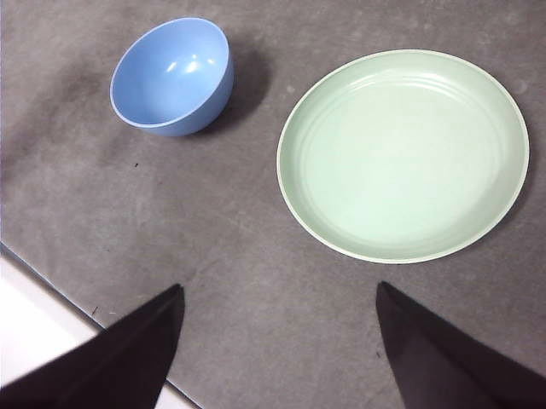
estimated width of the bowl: 130 mm.
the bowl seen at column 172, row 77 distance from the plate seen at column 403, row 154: 273 mm.
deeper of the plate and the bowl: The bowl.
